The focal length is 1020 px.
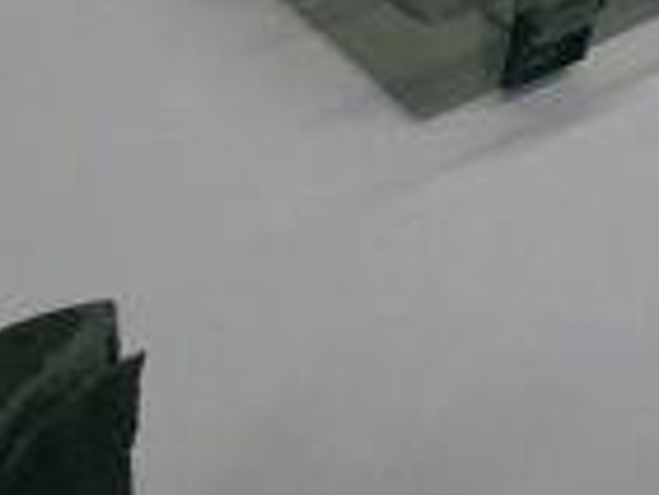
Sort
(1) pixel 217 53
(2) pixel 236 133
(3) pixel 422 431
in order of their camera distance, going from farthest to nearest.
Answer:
(1) pixel 217 53 → (2) pixel 236 133 → (3) pixel 422 431

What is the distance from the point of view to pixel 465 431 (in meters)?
0.208

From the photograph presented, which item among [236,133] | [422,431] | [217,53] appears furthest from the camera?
[217,53]

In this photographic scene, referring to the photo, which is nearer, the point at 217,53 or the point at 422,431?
the point at 422,431

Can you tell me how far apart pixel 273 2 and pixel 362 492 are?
165 millimetres

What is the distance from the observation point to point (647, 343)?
0.728 ft

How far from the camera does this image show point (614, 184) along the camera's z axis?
0.256m

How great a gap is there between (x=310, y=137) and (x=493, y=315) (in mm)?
73

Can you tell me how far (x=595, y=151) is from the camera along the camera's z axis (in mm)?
264

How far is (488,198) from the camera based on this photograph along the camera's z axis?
25.3 centimetres

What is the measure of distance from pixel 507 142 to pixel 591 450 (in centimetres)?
9.4

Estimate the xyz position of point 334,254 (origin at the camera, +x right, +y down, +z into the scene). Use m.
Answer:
(0.002, 0.002, 0.241)

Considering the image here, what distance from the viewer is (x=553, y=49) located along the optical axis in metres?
0.268

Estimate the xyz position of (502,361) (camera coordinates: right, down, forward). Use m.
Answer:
(0.038, 0.025, 0.220)

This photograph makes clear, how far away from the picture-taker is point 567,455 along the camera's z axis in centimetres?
20.3

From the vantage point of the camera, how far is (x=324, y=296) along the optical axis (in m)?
0.233

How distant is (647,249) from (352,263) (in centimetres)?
7.1

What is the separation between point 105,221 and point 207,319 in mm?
40

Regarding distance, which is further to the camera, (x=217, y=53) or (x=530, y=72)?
(x=217, y=53)

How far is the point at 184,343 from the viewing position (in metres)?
0.225

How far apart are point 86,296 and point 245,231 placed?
0.040 metres

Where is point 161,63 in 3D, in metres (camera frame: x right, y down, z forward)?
(-0.045, -0.051, 0.290)
